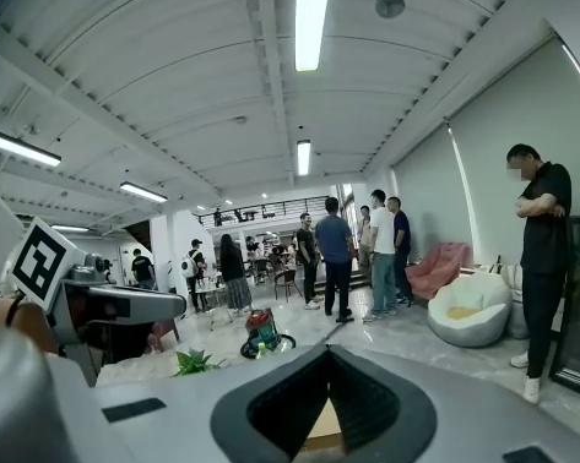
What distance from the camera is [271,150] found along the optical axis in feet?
10.88

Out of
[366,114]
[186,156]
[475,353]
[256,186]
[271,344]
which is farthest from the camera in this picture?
[256,186]

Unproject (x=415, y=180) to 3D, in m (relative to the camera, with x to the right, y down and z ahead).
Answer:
(2.201, -0.986, 2.833)

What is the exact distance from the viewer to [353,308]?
269.8 cm

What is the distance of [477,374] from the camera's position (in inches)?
25.50

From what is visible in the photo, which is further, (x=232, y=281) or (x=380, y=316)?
(x=232, y=281)

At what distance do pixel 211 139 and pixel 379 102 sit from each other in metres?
2.48

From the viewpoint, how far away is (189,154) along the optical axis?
3027 mm

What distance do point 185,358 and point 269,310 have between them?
5.620ft

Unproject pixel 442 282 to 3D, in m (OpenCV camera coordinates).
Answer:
(1.772, 0.572, 1.662)

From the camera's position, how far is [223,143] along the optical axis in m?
2.93

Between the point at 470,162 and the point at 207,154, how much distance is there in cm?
396.3

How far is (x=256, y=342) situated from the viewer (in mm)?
1867

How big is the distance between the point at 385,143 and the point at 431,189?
1.35 meters

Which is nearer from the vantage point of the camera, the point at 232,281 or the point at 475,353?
the point at 475,353

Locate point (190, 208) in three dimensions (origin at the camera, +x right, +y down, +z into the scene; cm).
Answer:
(-280.1, -66.8, 511.4)

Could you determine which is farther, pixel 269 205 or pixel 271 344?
pixel 269 205

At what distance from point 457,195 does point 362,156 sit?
2353 mm

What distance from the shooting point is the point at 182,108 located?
1959 mm

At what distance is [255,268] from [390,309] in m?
3.56

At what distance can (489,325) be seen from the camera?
820mm

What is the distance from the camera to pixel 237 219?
568.0 centimetres

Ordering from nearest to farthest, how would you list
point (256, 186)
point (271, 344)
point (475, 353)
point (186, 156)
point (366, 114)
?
point (475, 353) < point (271, 344) < point (366, 114) < point (186, 156) < point (256, 186)
